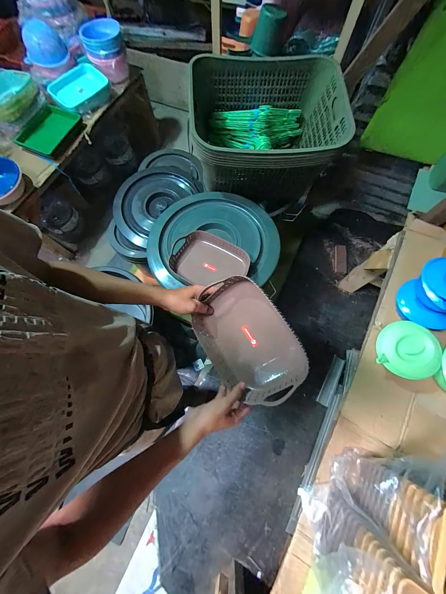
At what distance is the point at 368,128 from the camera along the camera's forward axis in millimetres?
1059

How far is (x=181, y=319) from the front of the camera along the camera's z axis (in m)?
1.372

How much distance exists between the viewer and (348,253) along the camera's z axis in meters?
1.520

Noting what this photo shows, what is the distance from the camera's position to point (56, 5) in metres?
1.101

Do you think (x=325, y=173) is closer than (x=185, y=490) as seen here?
No

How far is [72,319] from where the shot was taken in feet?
1.055

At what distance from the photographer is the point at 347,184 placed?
56.27 inches

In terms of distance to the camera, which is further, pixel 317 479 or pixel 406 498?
pixel 317 479

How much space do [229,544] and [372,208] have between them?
2.074 meters

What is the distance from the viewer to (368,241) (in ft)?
5.157

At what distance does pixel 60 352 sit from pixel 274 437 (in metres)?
1.278

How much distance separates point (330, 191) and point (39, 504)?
5.941 ft

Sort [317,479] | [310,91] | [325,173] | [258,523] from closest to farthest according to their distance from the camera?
1. [317,479]
2. [310,91]
3. [258,523]
4. [325,173]

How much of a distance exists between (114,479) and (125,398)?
152 millimetres

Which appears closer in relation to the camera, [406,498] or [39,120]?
[406,498]

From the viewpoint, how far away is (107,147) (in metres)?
1.516

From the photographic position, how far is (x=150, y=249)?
107.4cm

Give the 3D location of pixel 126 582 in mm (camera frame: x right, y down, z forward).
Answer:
(-450, 1325, 1037)

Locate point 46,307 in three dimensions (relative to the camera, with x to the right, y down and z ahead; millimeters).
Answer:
(-228, 14, 289)

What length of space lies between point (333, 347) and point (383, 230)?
890 millimetres

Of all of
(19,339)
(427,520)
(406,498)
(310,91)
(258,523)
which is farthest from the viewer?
(258,523)

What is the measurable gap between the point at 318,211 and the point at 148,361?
1.581 meters

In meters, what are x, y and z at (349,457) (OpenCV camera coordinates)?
(0.382, 0.483, 0.673)
